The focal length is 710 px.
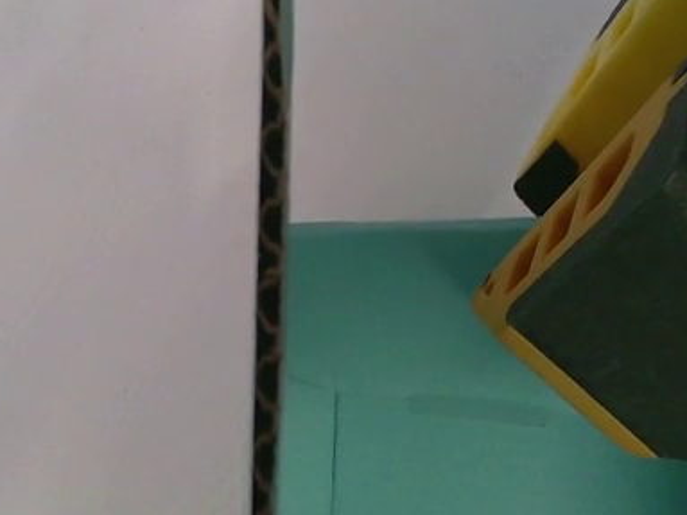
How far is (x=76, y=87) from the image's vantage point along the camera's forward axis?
0.802 ft

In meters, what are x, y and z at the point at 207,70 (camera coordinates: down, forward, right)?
(-0.064, 0.243, -0.047)

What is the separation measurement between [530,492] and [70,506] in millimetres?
142

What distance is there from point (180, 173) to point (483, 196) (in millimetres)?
99

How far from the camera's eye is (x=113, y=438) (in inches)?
8.60

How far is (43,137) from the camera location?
0.791 feet

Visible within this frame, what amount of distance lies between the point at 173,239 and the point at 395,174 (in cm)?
7.6

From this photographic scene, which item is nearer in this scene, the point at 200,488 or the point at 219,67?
the point at 200,488

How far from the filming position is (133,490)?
8.45 inches

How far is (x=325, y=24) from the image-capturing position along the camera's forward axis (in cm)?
24.5

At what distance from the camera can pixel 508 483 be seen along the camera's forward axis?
0.204 metres

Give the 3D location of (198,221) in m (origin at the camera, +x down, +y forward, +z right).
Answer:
(-0.012, 0.232, -0.049)

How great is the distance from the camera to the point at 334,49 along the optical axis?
243mm

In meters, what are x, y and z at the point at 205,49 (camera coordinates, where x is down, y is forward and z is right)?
(-0.072, 0.245, -0.048)

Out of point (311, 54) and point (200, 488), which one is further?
point (311, 54)

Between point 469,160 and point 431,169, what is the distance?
0.012 metres

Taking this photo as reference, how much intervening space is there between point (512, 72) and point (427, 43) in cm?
2.9

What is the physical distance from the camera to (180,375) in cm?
22.2

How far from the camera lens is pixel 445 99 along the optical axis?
23.7 cm

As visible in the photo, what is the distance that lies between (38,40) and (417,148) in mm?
141

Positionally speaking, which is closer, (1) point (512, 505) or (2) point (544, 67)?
(1) point (512, 505)
